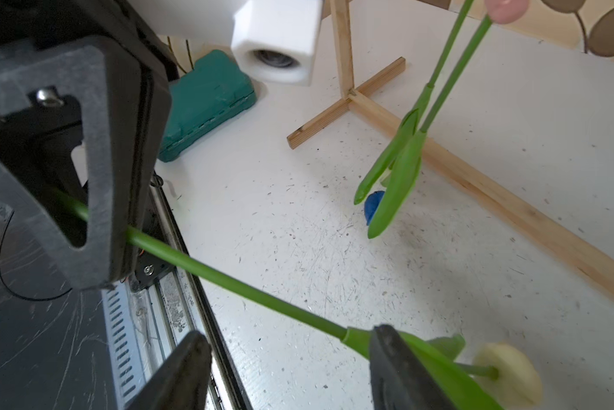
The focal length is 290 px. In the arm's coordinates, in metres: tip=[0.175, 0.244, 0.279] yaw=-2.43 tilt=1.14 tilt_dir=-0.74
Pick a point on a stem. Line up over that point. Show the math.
Stem: at (140, 239)
Spot straight below the gripper: (348, 402)
Error right in the image ≈ -0.053 m
Error up in the image ≈ 0.033 m
Image right, in the arm's axes = (cos(yaw), sin(yaw)) = (cos(-2.43), sin(-2.43)) = (-0.757, -0.653)
Image up, in the arm's axes = (-sin(yaw), cos(yaw)) = (0.653, -0.757)
Move = error right × image right + error up × image up = -0.053 × (-0.757, -0.653) + 0.033 × (0.653, -0.757) = (0.062, 0.010) m
Target = tip + move = (0.175, 0.244) + (0.062, 0.010) = (0.237, 0.254) m
Length of the move = √(0.062² + 0.010²) = 0.063 m
Lined up before moving (within 0.02 m)? 0.063 ≥ 0.02, so no
